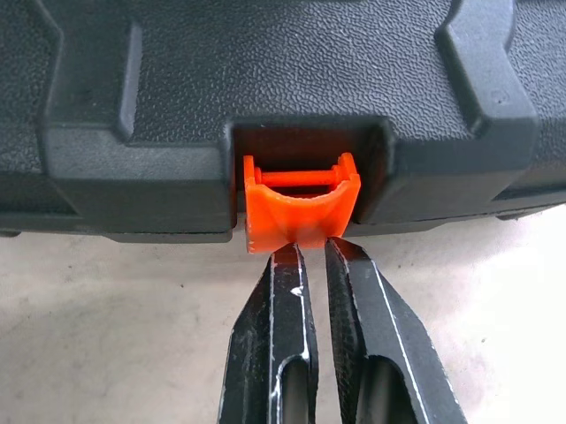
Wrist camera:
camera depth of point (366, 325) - 6.3 centimetres
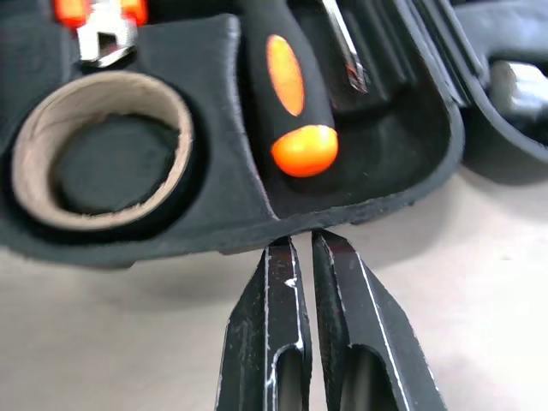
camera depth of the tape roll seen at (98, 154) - 10.9 centimetres
